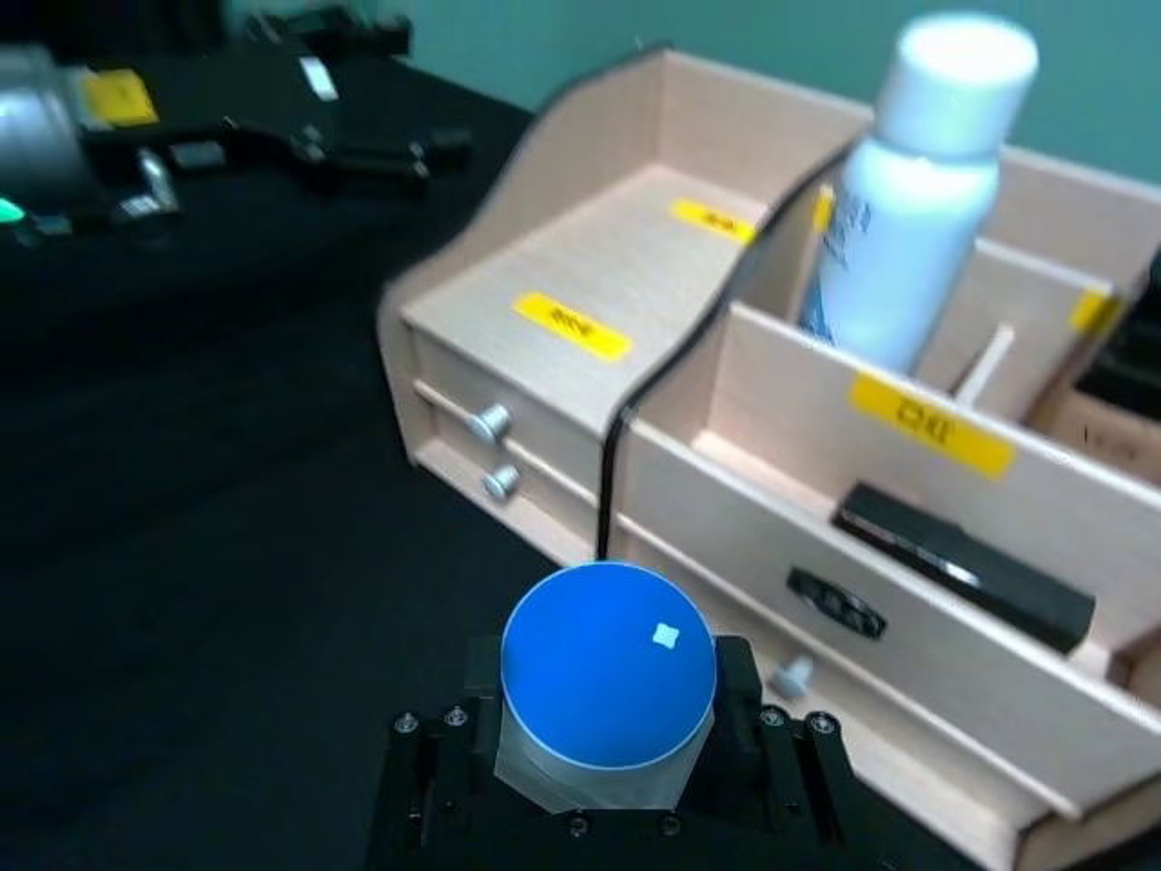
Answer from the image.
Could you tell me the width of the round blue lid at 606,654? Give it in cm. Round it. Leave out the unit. 5
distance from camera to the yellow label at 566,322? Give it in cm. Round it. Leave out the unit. 28
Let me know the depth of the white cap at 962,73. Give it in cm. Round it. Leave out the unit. 18
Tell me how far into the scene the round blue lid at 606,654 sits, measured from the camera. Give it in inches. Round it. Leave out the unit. 6
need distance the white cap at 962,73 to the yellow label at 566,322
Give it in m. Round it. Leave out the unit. 0.15
